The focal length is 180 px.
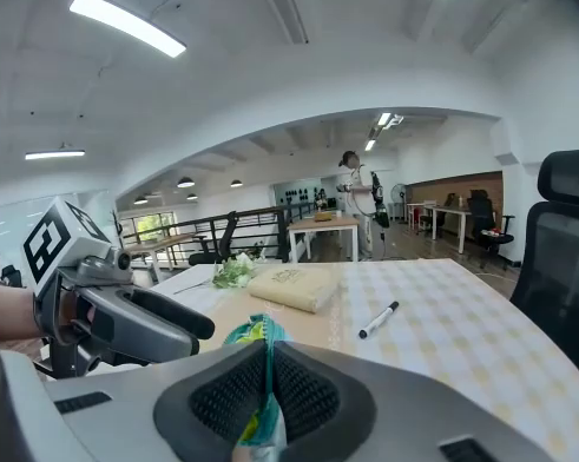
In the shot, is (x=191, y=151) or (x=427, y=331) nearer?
(x=427, y=331)

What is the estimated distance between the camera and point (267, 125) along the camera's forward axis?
258.5 centimetres

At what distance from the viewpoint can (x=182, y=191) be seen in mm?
5008

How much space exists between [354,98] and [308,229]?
1.992 meters

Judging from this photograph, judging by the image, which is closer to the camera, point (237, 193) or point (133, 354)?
point (133, 354)

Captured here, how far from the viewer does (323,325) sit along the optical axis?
33.6 cm

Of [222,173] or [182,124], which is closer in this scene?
[182,124]

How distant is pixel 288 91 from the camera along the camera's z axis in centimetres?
240.4

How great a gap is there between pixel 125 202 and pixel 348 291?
21.586 feet

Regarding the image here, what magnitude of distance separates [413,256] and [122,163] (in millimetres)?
6959

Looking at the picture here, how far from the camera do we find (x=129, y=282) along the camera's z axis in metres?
0.138

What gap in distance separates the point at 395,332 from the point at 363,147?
592.1cm

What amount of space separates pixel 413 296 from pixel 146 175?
15.994 feet

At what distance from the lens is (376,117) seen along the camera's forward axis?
13.414 feet

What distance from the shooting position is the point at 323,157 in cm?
523.0

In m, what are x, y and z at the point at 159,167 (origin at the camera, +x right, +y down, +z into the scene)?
(-2.743, -1.451, 3.207)

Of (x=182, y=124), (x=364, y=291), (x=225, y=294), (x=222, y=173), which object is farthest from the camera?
(x=222, y=173)

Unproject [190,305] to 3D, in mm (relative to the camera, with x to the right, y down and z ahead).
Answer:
(-298, 223, 455)

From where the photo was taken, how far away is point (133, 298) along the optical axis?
12.9 cm

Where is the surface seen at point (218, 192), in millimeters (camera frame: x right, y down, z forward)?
(-2166, -1230, 5245)

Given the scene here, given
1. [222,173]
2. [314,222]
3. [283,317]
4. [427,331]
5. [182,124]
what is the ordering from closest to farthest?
[427,331], [283,317], [314,222], [182,124], [222,173]

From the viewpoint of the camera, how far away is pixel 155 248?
230.1cm

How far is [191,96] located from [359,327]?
13.529 ft
